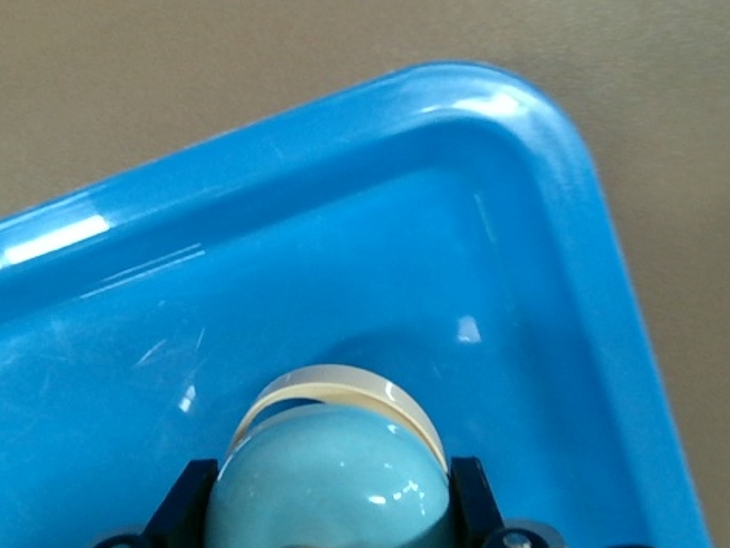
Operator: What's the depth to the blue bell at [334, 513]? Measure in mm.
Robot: about 118 millimetres
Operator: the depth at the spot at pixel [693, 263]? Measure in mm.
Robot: about 178 millimetres
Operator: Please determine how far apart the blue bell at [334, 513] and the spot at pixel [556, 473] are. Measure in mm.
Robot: about 93 millimetres
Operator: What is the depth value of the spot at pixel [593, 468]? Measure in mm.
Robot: about 172 millimetres
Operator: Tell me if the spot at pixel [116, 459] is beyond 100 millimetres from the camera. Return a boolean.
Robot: true
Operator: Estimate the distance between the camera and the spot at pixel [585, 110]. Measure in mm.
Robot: about 172 millimetres
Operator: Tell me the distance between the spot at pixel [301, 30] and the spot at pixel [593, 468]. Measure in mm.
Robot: about 152 millimetres
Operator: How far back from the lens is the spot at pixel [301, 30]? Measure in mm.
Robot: about 170 millimetres
